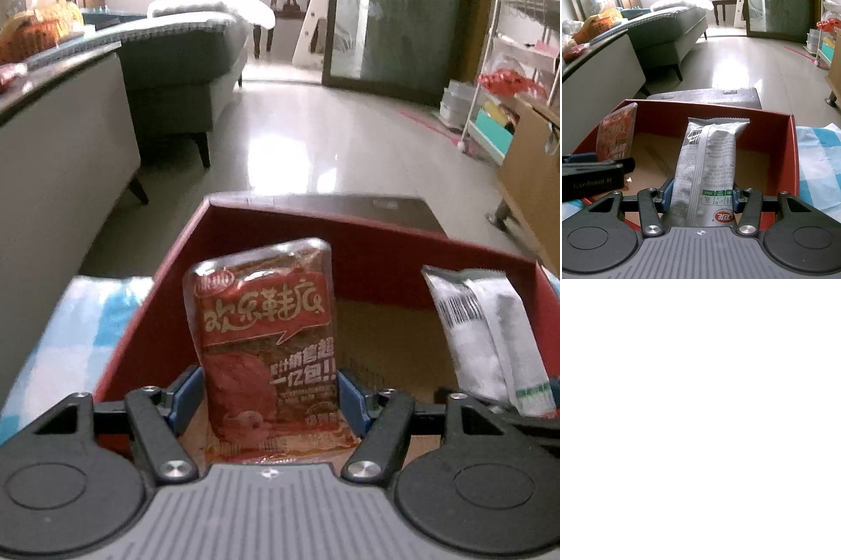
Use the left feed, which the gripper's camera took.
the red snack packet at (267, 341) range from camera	14.6 centimeters
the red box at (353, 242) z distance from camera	22.4 centimeters
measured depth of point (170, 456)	6.1 centimeters
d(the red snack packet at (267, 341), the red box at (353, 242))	11.2 centimeters
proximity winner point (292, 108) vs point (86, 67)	point (86, 67)
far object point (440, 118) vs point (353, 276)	point (440, 118)
